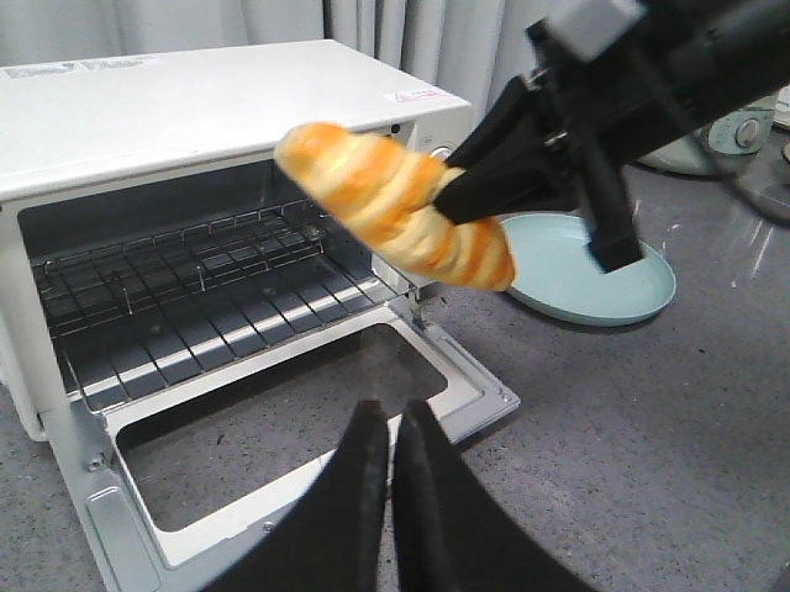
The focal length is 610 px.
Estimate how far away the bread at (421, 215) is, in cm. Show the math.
Physical size ≈ 14.3 cm
Opposite edges: (276, 146), (514, 259)
Size in pixels = √((514 - 276)² + (259 - 146)²) = 263 px
Distance = focal length · physical size / size in pixels = 610 · 14.3 / 263 = 33.2 cm
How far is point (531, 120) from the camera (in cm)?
29.6
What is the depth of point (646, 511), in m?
0.422
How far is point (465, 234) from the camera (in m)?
0.320
